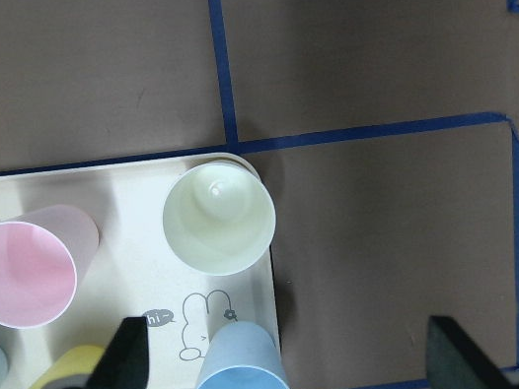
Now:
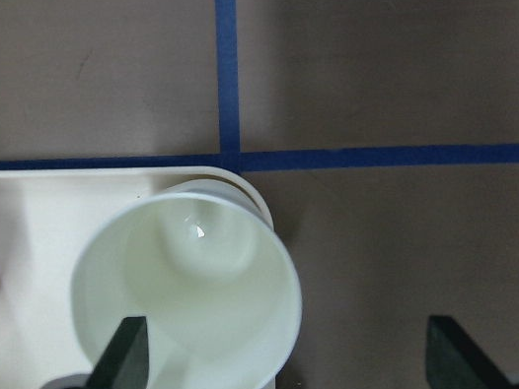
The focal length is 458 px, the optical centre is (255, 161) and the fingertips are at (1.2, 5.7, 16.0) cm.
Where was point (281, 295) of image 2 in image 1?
[266, 221]
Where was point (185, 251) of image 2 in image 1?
[211, 204]
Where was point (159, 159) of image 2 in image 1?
[190, 150]
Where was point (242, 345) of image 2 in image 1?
[249, 246]
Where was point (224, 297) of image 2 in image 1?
[237, 229]
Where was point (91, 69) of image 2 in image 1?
[145, 100]
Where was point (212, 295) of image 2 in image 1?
[230, 228]
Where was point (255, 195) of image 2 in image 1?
[249, 167]
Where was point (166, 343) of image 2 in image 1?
[209, 250]
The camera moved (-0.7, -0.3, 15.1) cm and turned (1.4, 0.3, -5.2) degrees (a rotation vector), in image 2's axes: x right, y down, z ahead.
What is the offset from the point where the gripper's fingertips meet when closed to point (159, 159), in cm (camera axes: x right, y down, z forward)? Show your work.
Match in image 1: (190, 150)
Lens distortion: small
Without the rotation = (190, 150) rotated by (-1.4, -0.3, 5.2) degrees = (188, 155)
Parallax in x = 188 − 159 = 29 px
Pixels from centre = 188 − 255 = -67 px
Depth = (focal length × move right − pixels from centre × move ahead) ÷ parallax = (458 × (-0.7) − (-67) × 15.1) ÷ 29 = (-320.6 − (-1011.7)) ÷ 29 = 691.1 ÷ 29 = 23.8 cm
Right of the camera = (x − centre x) × depth ÷ focal length = (159 − 255) × 23.8 ÷ 458 = -5.0 cm
Down from the camera = (y − centre y) × depth ÷ focal length = (159 − 161) × 23.8 ÷ 458 = -0.1 cm
Offset = (right, down, depth) − fingertips = (-5.0, -0.1, 23.8) − (1.2, 5.7, 16.0) = (-6.2, -5.8, 7.8) cm
If I closed now, would that point be between the fingertips? no
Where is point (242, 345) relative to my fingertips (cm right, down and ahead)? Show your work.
Match in image 1: (249, 246)
Lens distortion: small
Without the rotation = (249, 246) rotated by (-1.4, -0.3, 5.2) degrees = (238, 257)
Parallax in y = 257 − 345 = -88 px
Pixels from centre = 257 − 161 = 96 px
Depth = (focal length × move down − pixels from centre × move ahead) ÷ parallax = (458 × (-0.3) − 96 × 15.1) ÷ (-88) = (-137.4 − 1449.6) ÷ (-88) = -1587 ÷ (-88) = 18.0 cm
Right of the camera = (x − centre x) × depth ÷ focal length = (242 − 255) × 18.0 ÷ 458 = -0.5 cm
Down from the camera = (y − centre y) × depth ÷ focal length = (345 − 161) × 18.0 ÷ 458 = 7.2 cm
Offset = (right, down, depth) − fingertips = (-0.5, 7.2, 18.0) − (1.2, 5.7, 16.0) = (-1.7, 1.5, 2.0) cm
If I closed now, would that point be between the fingertips? no
